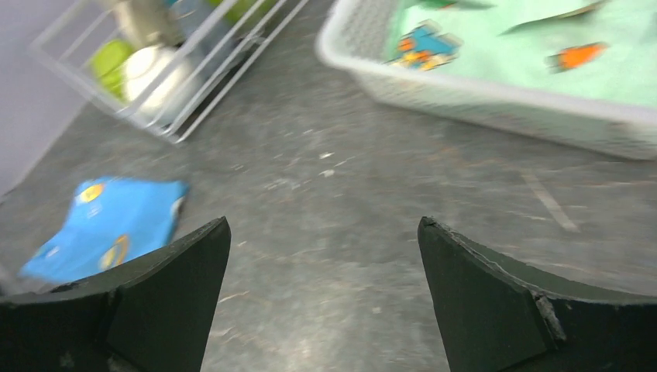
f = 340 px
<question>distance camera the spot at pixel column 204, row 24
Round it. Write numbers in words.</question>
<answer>thirty-nine centimetres</answer>
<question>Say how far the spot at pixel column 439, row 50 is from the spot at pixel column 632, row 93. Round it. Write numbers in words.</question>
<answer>eighteen centimetres</answer>
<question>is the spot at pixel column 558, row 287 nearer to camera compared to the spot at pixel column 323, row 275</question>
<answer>yes</answer>
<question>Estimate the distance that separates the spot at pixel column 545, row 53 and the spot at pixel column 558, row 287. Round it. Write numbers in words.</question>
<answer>thirty-four centimetres</answer>
